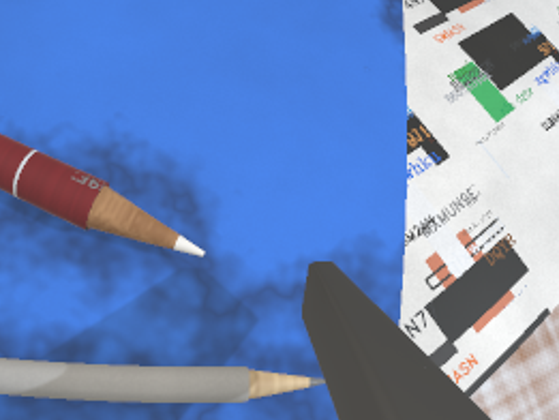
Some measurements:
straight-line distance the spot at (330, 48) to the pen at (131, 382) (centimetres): 12.5
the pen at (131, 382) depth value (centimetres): 12.4
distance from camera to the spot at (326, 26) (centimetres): 19.6
